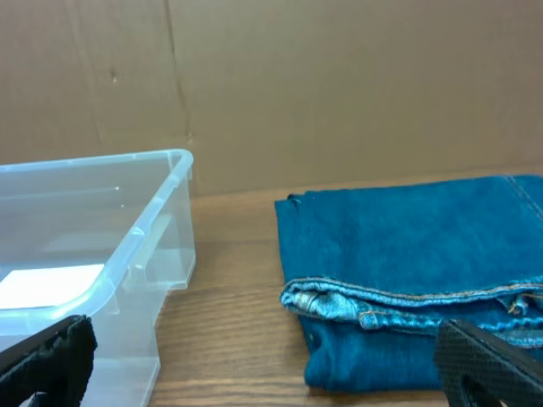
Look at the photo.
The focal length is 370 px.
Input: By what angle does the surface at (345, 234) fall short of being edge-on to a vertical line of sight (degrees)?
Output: 66
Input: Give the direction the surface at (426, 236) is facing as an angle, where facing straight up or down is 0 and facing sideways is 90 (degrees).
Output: 6
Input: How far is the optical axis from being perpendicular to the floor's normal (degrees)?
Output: 26
